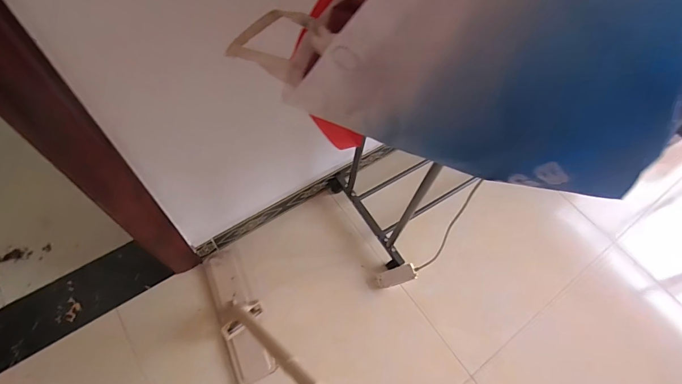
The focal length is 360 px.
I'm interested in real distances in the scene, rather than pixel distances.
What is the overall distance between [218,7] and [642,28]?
0.807 metres

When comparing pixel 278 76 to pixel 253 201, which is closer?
pixel 278 76

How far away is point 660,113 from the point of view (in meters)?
0.248

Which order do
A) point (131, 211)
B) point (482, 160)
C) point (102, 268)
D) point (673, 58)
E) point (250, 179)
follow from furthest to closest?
point (102, 268)
point (250, 179)
point (131, 211)
point (482, 160)
point (673, 58)

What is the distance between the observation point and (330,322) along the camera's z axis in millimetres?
1176

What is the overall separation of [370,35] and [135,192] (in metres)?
0.715

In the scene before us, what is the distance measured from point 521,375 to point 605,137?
1.225m

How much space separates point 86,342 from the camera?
1105mm

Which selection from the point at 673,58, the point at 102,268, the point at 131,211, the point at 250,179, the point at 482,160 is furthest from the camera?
the point at 102,268

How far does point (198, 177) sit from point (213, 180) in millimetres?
55

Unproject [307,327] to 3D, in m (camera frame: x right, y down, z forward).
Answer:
(-0.108, 0.433, 1.152)

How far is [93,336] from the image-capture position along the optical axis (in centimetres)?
111.5

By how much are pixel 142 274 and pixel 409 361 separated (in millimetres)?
919

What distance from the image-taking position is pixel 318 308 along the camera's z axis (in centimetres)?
118.4

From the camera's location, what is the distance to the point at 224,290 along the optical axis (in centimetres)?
115.9

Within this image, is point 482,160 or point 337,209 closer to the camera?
point 482,160

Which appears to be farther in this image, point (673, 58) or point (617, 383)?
point (617, 383)

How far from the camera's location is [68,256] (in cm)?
124.9

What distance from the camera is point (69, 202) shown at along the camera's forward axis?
51.75 inches

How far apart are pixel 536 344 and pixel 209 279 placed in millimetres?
1150

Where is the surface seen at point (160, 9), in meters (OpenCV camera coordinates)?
(-0.355, -0.359, 0.706)

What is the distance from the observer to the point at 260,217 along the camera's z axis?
1.270 metres

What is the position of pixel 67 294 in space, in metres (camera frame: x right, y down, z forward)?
(-0.890, 0.335, 1.169)
